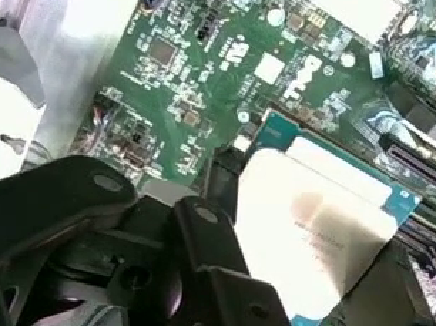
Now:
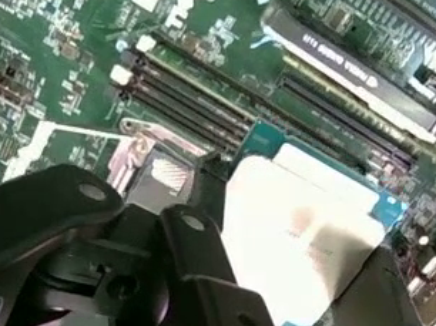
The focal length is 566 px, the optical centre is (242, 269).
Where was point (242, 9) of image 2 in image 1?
[357, 83]
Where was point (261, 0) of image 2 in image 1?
[376, 75]
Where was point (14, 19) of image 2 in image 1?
[142, 89]
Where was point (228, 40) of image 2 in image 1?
[341, 110]
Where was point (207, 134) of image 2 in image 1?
hidden
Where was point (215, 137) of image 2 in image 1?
hidden
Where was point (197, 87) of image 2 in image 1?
hidden
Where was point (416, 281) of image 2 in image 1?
out of view
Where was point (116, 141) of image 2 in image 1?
hidden
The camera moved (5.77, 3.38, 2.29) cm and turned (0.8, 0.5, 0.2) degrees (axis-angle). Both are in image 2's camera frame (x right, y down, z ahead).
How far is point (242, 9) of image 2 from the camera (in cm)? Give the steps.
Match in image 1: (357, 83)
Lens distortion: small
Corrected for the turn = (357, 83) rotated by (-0.8, -0.5, -0.2) degrees = (351, 92)
Shift in x = 351 - 242 = 109 px
Pixels from centre = 351 - 242 = 109 px
Depth = (focal length * move right - pixels from centre * move ahead) / shift = (566 * 5.77 - 109 * 2.29) / 109 = (3265.82 - 249.61) / 109 = 3016.21 / 109 = 27.7 cm
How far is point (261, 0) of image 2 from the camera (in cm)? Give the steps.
Match in image 1: (376, 75)
Lens distortion: small
Corrected for the turn = (376, 75) rotated by (-0.8, -0.5, -0.2) degrees = (370, 84)
Shift in x = 370 - 261 = 109 px
Pixels from centre = 370 - 242 = 128 px
Depth = (focal length * move right - pixels from centre * move ahead) / shift = (566 * 5.77 - 128 * 2.29) / 109 = (3265.82 - 293.12) / 109 = 2972.7 / 109 = 27.3 cm
